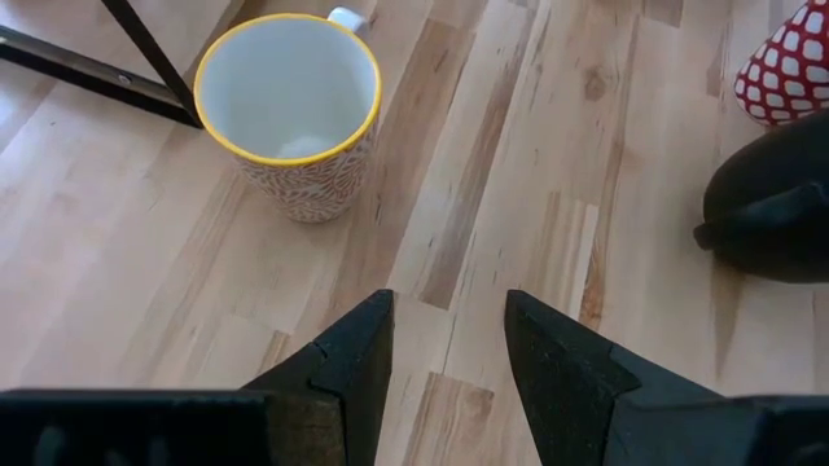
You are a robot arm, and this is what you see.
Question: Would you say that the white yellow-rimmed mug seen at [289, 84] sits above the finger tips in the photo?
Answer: yes

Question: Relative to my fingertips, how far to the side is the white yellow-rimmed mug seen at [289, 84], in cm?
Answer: 8.5 cm left

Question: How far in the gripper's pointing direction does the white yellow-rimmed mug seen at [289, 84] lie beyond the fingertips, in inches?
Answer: ~6.4 in

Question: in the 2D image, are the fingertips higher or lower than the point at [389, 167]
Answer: lower

